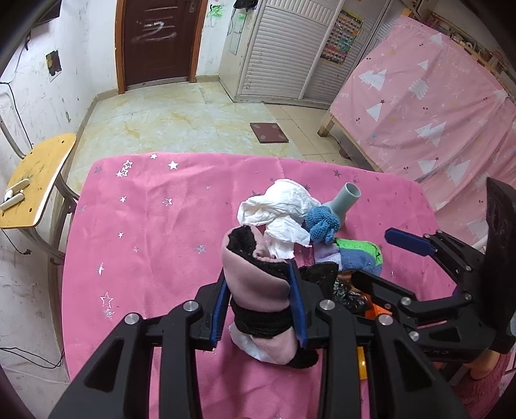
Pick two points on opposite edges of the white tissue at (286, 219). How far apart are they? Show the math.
True span ~ 5.9 cm
Endpoints: (262, 195), (309, 242)
Span in the image = sqrt((309 - 262)**2 + (242 - 195)**2) = 66 px
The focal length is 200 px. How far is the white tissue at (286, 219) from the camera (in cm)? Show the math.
Distance = focal length * true span / span in the image = 200 * 5.9 / 66 = 17.9 cm
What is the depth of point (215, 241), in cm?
16.1
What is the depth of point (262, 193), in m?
0.199
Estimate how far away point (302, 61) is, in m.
1.407
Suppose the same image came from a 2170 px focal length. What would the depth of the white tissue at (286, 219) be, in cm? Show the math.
Distance = focal length * true span / span in the image = 2170 * 5.9 / 66 = 194.0 cm
